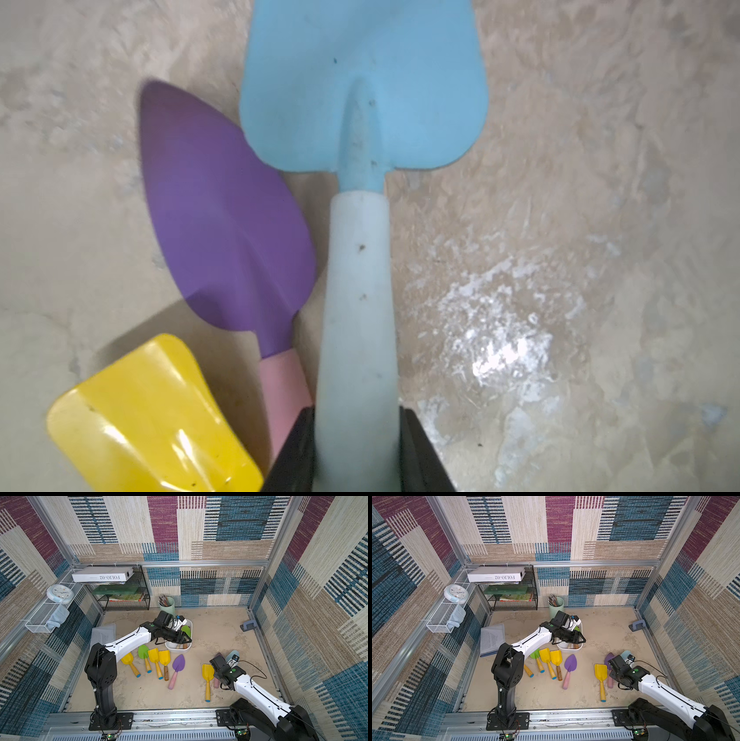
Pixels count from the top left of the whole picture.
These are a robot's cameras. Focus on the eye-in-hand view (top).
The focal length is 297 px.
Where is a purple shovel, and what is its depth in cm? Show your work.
Location: (222, 218)
Edge pixels: (178, 287), (304, 220)
Size in pixels = sqrt((304 - 178)^2 + (287 - 220)^2) = 143 px
Real size ≈ 6.8 cm
Depth = focal length * real size / size in pixels = 297 * 6.8 / 143 = 14.1 cm
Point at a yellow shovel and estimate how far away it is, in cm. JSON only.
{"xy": [150, 422], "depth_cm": 13.5}
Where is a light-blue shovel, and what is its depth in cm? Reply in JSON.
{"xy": [364, 91], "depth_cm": 10.7}
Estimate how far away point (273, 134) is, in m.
0.110
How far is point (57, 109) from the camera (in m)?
0.155
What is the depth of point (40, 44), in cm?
15.7
